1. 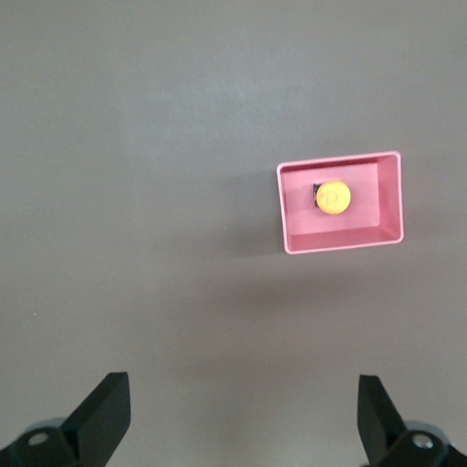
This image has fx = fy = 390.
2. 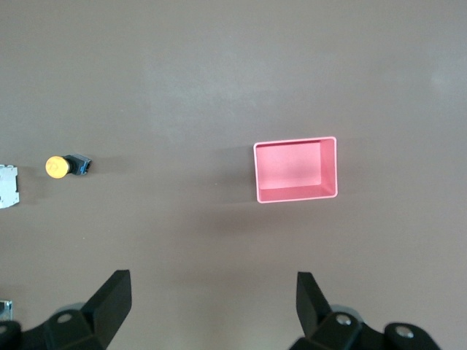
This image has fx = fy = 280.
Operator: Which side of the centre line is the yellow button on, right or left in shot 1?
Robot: Right.
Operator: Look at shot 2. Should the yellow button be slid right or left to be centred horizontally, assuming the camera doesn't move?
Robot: Right.
